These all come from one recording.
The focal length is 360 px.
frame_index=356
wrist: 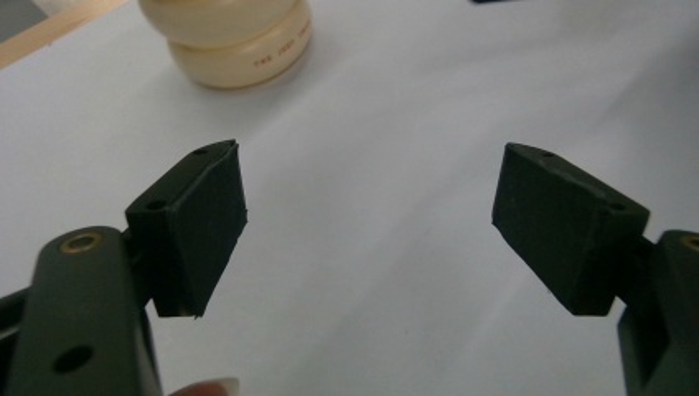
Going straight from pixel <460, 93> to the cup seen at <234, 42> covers 14 cm.
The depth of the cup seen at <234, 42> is 21 cm.
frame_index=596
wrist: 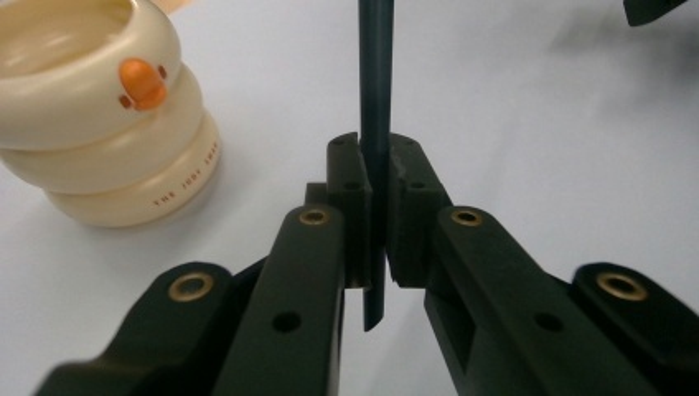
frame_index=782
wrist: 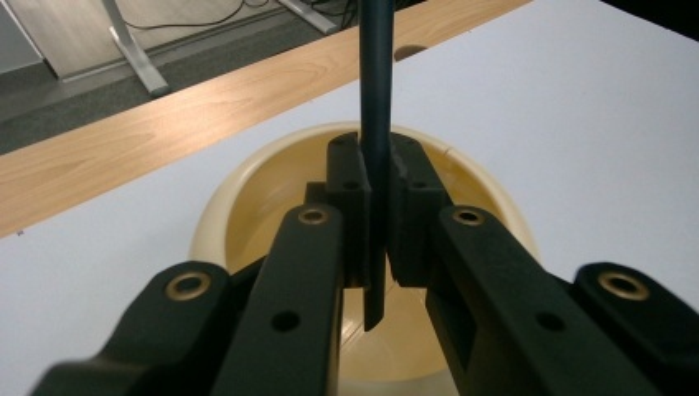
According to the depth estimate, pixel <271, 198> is 12 cm from the camera.
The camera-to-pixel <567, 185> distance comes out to 24 cm.
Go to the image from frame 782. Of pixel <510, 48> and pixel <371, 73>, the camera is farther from pixel <510, 48>.
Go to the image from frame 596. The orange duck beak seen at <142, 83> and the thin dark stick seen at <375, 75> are 12 cm apart.
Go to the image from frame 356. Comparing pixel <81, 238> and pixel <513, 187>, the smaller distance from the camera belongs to pixel <81, 238>.
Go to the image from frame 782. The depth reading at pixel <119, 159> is 26 cm.
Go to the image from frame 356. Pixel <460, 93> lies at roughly 22 cm from the camera.
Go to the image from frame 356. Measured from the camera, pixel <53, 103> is 27 cm away.
